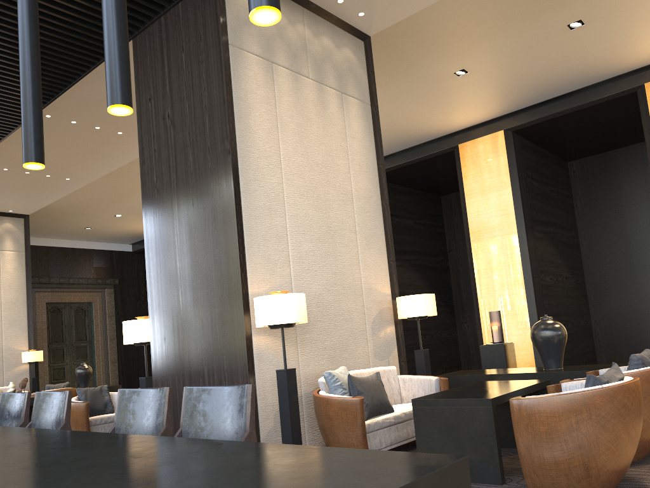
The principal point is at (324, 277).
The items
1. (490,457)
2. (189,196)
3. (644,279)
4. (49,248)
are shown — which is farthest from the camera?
(49,248)

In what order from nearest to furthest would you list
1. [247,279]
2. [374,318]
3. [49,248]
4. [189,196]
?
[247,279], [189,196], [374,318], [49,248]

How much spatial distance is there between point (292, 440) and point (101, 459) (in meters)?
2.46

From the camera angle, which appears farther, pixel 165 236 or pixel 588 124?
pixel 588 124

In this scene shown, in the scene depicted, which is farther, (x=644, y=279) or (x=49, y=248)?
(x=49, y=248)

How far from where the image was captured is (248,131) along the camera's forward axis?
4.50 meters

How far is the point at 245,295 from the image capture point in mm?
4222

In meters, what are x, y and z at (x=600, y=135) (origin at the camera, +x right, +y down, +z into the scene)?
(4.93, -2.53, 10.04)

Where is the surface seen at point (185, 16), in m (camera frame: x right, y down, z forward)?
(-1.18, -2.19, 4.72)

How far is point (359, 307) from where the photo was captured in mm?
5276

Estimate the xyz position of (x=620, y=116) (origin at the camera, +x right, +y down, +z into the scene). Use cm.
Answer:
(482, -262, 916)

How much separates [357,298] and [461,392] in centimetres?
160

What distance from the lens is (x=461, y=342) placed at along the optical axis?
13.0m

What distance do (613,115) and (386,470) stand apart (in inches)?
380

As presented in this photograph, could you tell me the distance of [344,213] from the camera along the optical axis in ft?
17.4

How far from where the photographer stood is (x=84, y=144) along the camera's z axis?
8.33 metres

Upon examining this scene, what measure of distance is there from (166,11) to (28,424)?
3538 mm

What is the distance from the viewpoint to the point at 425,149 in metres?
10.4

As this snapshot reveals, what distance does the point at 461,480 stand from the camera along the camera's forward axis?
1.14 m

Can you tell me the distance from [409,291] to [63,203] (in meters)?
7.55

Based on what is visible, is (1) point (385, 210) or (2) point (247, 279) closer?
(2) point (247, 279)

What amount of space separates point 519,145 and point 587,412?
753cm

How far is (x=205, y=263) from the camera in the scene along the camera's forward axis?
4459 millimetres
